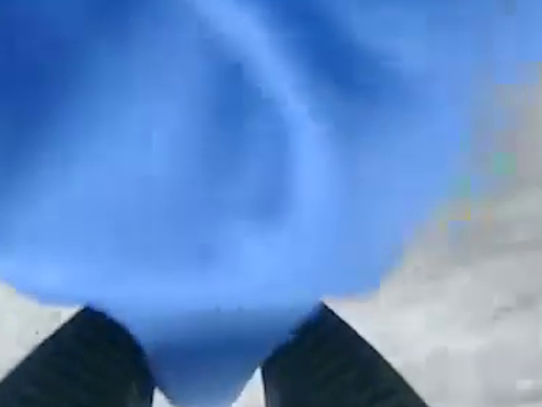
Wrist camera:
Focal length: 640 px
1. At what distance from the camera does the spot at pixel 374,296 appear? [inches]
The camera is 6.4 inches from the spot at pixel 374,296.
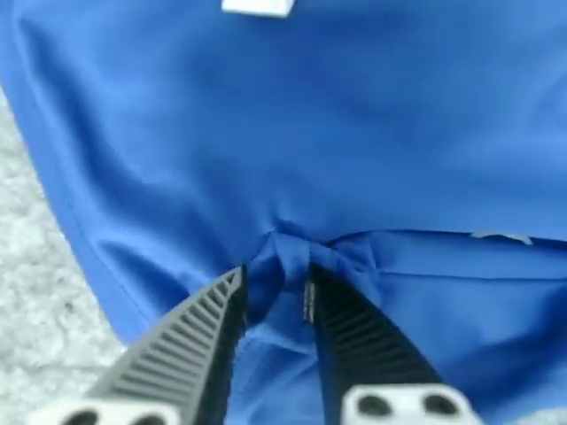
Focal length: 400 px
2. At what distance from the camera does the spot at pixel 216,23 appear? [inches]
The camera is 4.0 inches from the spot at pixel 216,23.
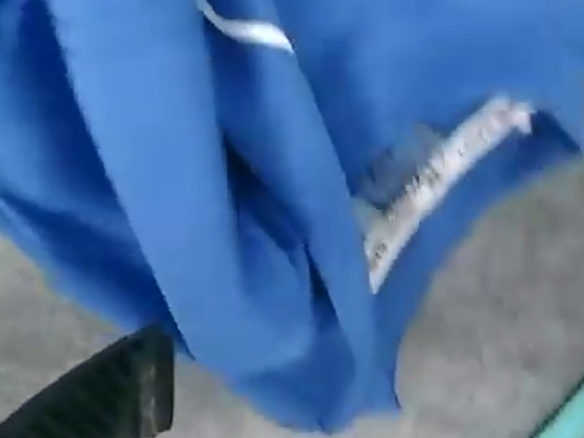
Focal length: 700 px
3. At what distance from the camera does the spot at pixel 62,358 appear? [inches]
The camera is 9.2 inches from the spot at pixel 62,358.
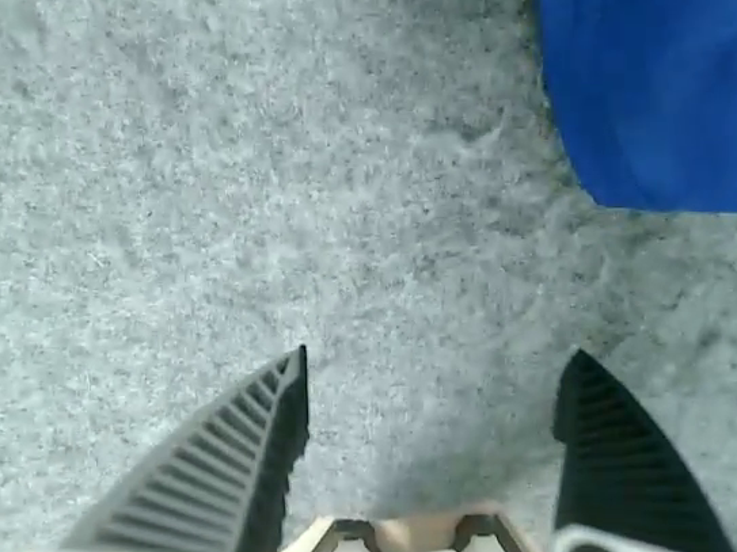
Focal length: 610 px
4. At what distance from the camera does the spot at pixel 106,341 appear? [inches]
The camera is 8.0 inches from the spot at pixel 106,341.
